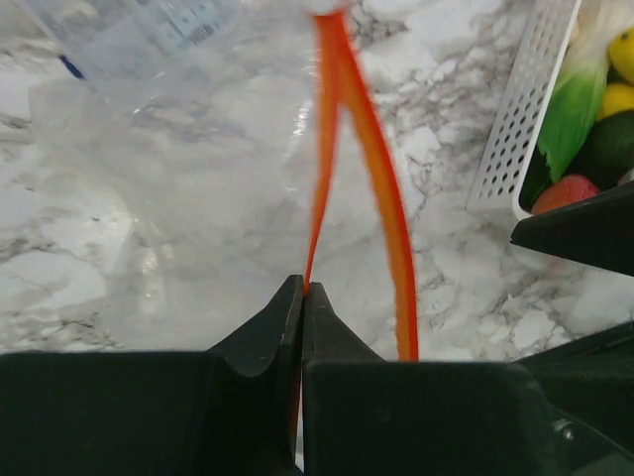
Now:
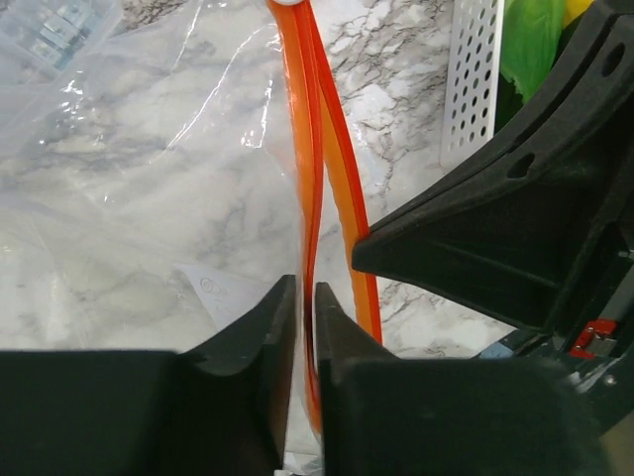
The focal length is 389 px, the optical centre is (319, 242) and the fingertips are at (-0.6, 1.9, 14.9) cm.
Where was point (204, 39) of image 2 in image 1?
[297, 54]
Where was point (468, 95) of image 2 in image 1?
[504, 156]
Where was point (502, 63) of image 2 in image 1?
[540, 138]
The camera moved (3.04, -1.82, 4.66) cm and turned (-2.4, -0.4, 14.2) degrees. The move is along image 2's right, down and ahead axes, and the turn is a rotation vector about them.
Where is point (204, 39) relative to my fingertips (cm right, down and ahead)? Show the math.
In image 1: (297, 54)
Lens distortion: small
Without the rotation = (297, 54) rotated by (2.4, 0.4, -14.2) degrees = (251, 45)
Parallax in x = 251 - 204 = 47 px
Pixels from centre = 251 - 319 = -68 px
Depth = (focal length · move right - pixels from centre · move ahead) / parallax = (389 · 3.04 - (-68) · 4.66) / 47 = (1182.56 - (-316.88)) / 47 = 1499.44 / 47 = 31.9 cm
Right of the camera ≈ -9.6 cm
Down from the camera ≈ -16.9 cm
Offset = (right, down, depth) - fingertips = (-9.6, -16.9, 31.9) - (-0.6, 1.9, 14.9) = (-9.0, -18.8, 17.0) cm
Between the fingers? no
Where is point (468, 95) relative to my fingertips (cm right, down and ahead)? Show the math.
In image 1: (504, 156)
Lens distortion: small, but the point shifts too little to triangulate reliably
Estimated depth ≈ 32.4 cm
Right of the camera ≈ 12.5 cm
Down from the camera ≈ -12.4 cm
Offset = (right, down, depth) - fingertips = (12.5, -12.4, 32.4) - (-0.6, 1.9, 14.9) = (13.1, -14.3, 17.5) cm
Between the fingers? no
